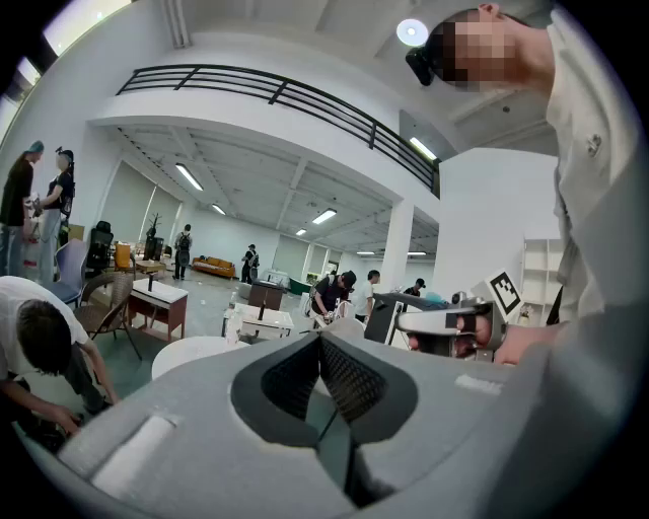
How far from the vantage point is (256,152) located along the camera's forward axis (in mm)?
2050

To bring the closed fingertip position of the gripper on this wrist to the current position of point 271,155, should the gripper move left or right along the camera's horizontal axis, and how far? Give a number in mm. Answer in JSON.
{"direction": "left", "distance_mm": 778}

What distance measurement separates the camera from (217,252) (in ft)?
16.741

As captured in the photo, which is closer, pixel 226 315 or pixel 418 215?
pixel 226 315

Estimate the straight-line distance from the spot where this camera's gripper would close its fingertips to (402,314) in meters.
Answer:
0.130

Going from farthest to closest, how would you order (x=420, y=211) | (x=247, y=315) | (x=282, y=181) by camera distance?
(x=282, y=181) → (x=420, y=211) → (x=247, y=315)

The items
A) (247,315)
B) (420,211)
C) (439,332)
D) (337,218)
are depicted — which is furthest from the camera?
(337,218)

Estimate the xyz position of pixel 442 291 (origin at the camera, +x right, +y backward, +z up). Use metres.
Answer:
(1.961, -2.047, -0.550)

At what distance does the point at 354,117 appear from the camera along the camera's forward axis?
1.858 meters

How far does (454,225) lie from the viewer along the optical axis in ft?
6.736

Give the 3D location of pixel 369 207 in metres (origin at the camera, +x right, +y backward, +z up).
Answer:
(1.070, -3.147, 1.084)

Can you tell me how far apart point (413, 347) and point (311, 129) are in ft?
7.041

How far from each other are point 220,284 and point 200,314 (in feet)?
8.776

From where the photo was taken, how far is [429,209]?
2239 mm

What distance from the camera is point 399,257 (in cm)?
194.1

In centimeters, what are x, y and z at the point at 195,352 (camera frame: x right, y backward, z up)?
(-53.1, -48.1, -40.5)

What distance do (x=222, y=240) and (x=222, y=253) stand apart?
493mm

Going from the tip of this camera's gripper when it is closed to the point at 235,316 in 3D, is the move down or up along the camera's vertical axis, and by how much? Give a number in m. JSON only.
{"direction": "down", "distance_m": 0.206}

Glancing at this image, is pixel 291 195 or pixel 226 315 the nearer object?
pixel 226 315

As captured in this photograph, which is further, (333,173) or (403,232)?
(333,173)

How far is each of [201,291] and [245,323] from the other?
3.319 metres

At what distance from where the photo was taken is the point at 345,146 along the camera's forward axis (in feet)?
5.462

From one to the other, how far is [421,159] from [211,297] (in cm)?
577.1

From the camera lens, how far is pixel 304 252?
565.9 centimetres

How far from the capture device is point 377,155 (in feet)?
6.042

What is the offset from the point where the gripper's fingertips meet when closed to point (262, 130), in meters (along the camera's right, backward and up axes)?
(-0.642, -1.227, 1.447)

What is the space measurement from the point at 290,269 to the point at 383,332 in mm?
4603
